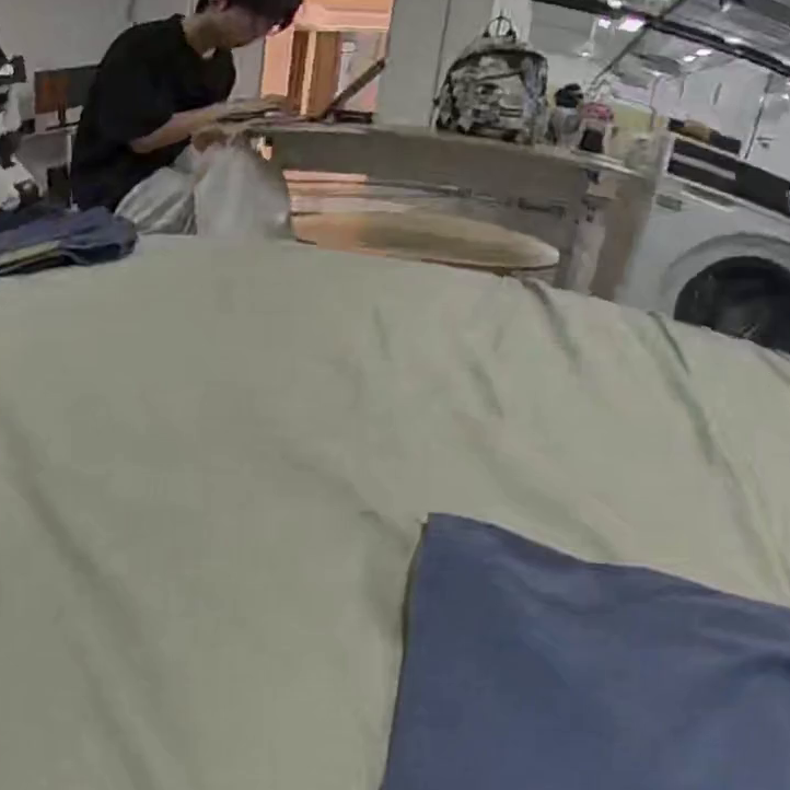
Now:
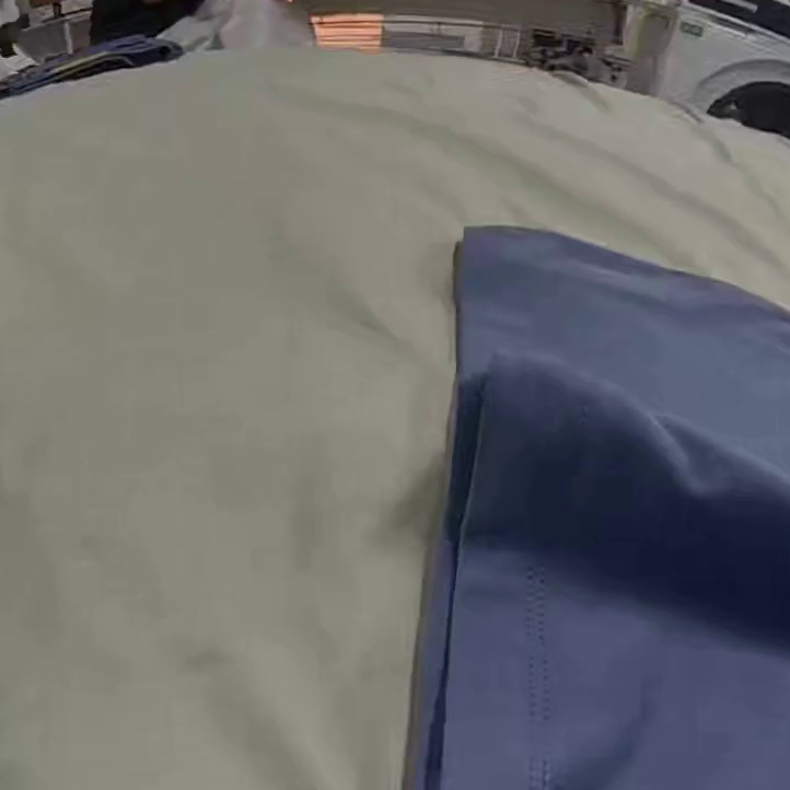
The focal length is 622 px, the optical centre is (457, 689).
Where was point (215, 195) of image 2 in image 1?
[85, 691]
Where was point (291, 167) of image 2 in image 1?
[177, 622]
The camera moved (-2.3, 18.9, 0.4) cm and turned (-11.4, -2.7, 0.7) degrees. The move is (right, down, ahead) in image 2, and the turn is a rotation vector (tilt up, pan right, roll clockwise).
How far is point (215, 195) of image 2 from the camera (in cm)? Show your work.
Match in image 1: (85, 691)
Lens distortion: too large to triangulate
Depth: about 21.6 cm
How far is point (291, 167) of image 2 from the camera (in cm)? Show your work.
Match in image 1: (177, 622)
Lens distortion: too large to triangulate
Depth: about 23.6 cm
